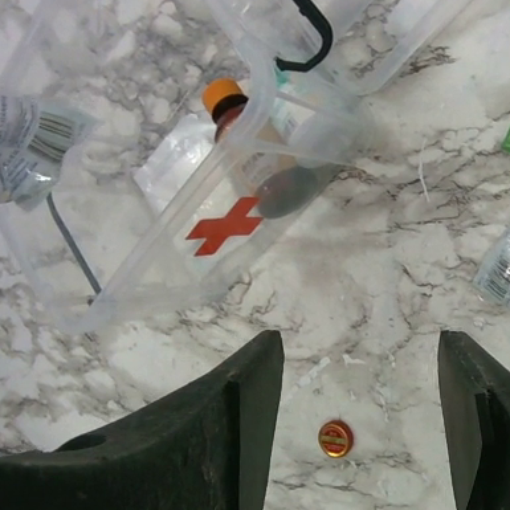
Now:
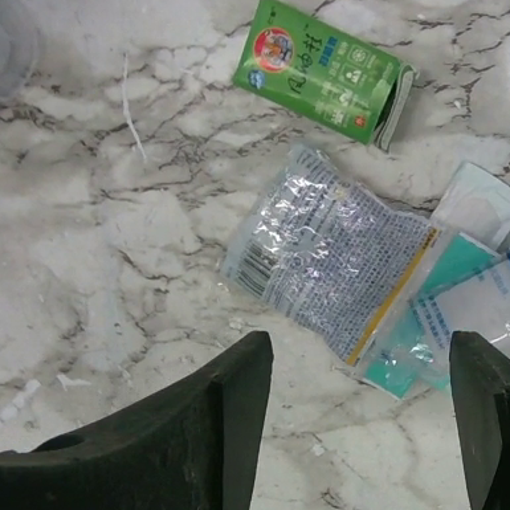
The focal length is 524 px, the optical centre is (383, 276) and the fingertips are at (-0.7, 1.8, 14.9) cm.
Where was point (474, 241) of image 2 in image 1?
out of view
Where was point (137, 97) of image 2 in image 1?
[428, 161]
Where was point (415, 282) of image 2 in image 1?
out of view
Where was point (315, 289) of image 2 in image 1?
out of view
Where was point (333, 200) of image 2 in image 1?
out of view
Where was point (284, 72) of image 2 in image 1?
out of view
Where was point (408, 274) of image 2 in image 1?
out of view
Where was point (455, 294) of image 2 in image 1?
out of view
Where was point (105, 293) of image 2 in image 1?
[386, 295]
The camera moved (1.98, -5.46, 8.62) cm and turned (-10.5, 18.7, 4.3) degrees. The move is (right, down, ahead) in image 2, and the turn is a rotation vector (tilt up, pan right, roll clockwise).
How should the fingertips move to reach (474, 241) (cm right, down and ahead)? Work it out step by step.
In image 1: out of view, so can't triangulate
Depth by eye ≈ 20.7 cm
Right of the camera = (x - centre x) × depth / focal length = (474 - 383) × 20.7 / 524 = 3.6 cm
Down from the camera = (y - centre y) × depth / focal length = (241 - 276) × 20.7 / 524 = -1.4 cm
From the fingertips = (right, down, depth) - fingertips = (3.6, -1.4, 20.7) - (-0.7, 1.8, 14.9) = (4.3, -3.2, 5.8) cm
Between the fingers? no
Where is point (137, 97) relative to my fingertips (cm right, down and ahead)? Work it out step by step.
In image 1: (428, 161)
Lens distortion: small
With the camera's turn undone = (428, 161) rotated by (10.5, -18.7, -4.3) degrees = (238, 52)
Shift in x = 238 - 137 = 101 px
Pixels from centre = 238 - 383 = -145 px
Depth = (focal length × move right - pixels from centre × move ahead) / shift = (524 × 1.98 - (-145) × 8.62) / 101 = (1037.52 - (-1249.9)) / 101 = 2287.42 / 101 = 22.6 cm
Right of the camera ≈ -10.8 cm
Down from the camera ≈ -7.9 cm
From the fingertips = (right, down, depth) - fingertips = (-10.8, -7.9, 22.6) - (-0.7, 1.8, 14.9) = (-10.1, -9.7, 7.7) cm
Between the fingers? no
